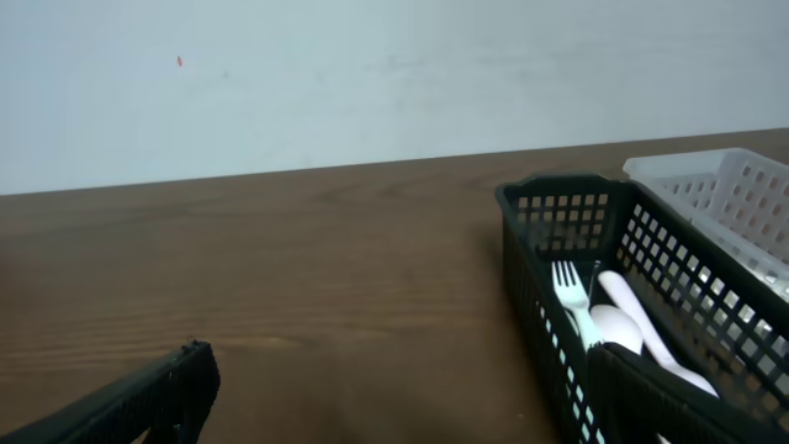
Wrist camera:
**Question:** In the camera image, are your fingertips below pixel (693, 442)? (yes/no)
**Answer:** no

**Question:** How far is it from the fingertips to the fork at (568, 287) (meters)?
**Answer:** roughly 0.286 m

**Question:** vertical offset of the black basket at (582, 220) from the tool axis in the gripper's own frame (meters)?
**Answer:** 0.087 m down

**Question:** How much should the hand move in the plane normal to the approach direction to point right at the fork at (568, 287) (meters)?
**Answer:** 0.146 m right, then 0.128 m down

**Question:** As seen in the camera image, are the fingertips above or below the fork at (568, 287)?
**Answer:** below

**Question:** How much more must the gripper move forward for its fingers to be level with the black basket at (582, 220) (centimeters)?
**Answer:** roughly 26.0 cm

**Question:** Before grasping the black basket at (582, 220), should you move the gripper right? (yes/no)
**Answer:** yes

